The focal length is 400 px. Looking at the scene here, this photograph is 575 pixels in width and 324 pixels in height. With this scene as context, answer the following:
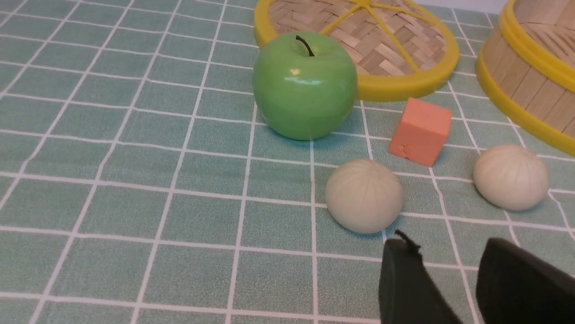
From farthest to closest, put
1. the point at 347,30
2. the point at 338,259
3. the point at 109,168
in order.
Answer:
the point at 347,30
the point at 109,168
the point at 338,259

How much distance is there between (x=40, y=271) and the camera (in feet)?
0.729

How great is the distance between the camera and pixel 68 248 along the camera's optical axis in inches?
9.19

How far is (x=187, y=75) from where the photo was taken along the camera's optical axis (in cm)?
36.1

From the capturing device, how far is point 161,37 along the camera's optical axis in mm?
397

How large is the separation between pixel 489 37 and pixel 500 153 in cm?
19.7

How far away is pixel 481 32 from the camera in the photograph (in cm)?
51.2

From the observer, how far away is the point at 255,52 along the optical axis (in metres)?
0.403

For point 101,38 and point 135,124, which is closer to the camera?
point 135,124

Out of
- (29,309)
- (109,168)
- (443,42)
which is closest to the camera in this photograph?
(29,309)

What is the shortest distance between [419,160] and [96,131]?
9.76 inches

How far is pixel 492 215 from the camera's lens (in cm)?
29.9

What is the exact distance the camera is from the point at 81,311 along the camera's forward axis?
0.693 feet

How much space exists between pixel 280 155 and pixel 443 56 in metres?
0.223

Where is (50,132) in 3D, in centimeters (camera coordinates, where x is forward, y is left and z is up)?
(29.2, 17.1, 2.5)

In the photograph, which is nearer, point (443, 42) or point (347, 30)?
point (347, 30)

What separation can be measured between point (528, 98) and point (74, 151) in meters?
0.379

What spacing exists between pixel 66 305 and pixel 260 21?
308 mm

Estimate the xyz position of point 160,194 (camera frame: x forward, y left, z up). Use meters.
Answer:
(0.268, 0.086, -0.018)

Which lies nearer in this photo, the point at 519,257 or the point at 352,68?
the point at 519,257

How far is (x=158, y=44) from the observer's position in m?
0.388

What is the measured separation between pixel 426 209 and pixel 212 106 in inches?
7.38

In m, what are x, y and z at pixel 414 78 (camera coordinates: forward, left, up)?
(0.381, -0.116, 0.083)
